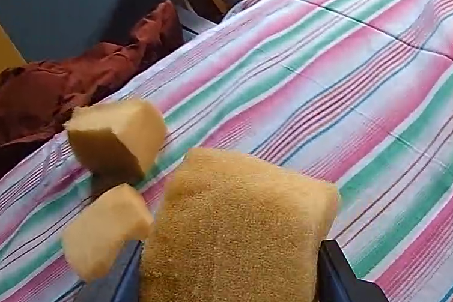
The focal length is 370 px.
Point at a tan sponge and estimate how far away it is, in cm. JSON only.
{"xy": [116, 138], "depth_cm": 29.2}
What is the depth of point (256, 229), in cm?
11.3
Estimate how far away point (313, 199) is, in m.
0.118
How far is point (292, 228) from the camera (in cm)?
11.1
